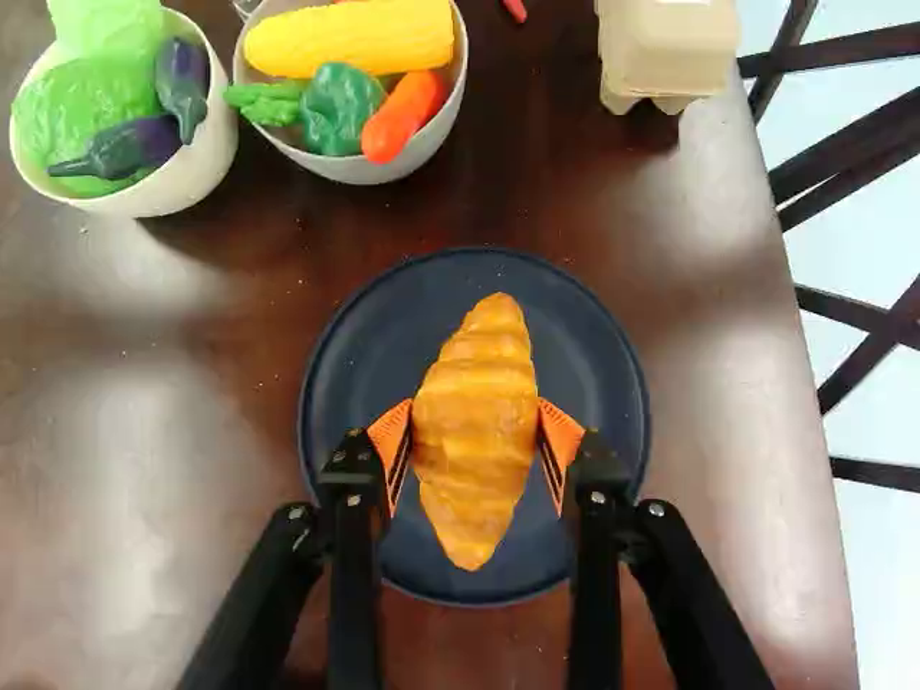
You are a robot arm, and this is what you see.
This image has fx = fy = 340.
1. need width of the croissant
2.4 in
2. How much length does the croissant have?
5.3 in
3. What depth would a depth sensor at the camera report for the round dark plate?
10.4 in
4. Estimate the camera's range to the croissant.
6.4 in
